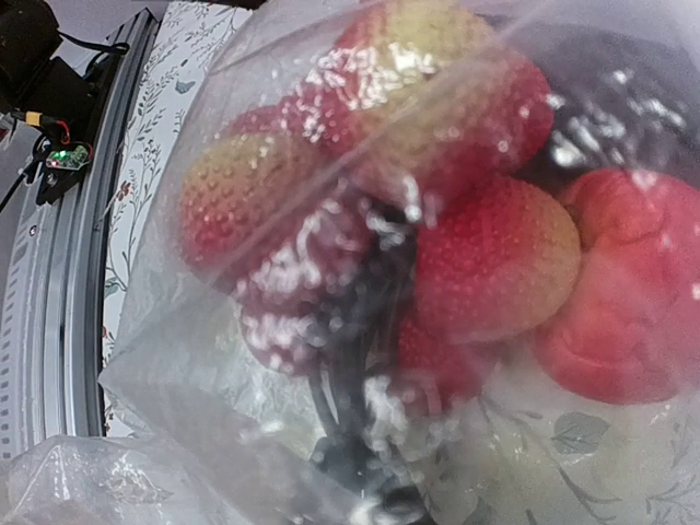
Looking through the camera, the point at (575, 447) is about 97 millimeters away.
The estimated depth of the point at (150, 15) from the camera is 384 millimeters.
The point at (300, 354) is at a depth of 123 millimeters.
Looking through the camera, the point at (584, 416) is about 101 millimeters away.
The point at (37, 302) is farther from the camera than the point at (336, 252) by 91 millimeters.
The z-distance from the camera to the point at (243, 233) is 120 millimeters.
